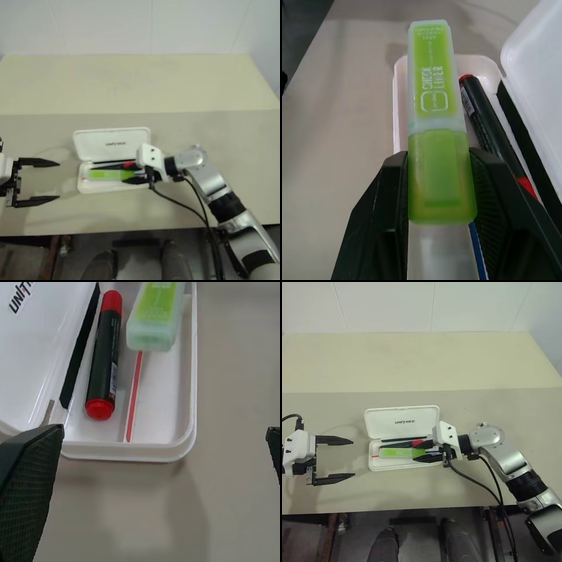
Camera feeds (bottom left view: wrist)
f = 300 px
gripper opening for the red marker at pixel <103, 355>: 17mm.
